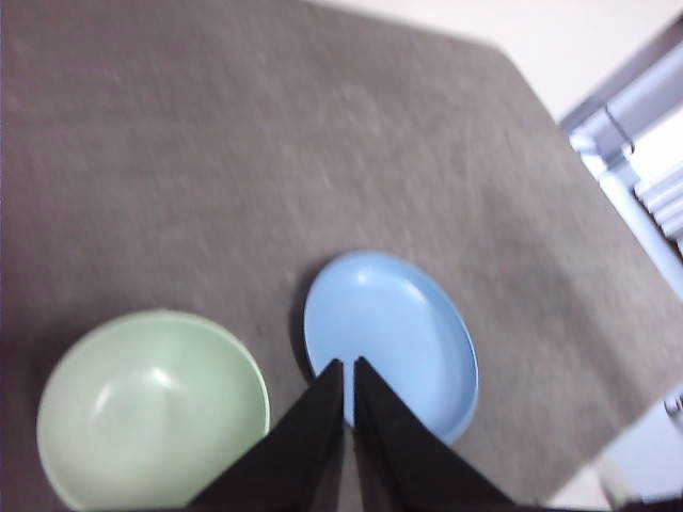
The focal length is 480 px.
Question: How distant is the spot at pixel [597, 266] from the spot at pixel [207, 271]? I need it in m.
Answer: I'd say 0.659 m.

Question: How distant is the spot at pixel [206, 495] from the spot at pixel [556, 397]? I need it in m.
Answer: I'd say 0.598 m.

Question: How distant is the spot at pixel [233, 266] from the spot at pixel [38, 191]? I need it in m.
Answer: I'd say 0.164 m.

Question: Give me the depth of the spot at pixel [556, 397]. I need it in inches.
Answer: Around 23.1 in.

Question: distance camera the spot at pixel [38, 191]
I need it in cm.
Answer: Its depth is about 39.1 cm.

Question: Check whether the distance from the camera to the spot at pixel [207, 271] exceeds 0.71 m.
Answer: No.

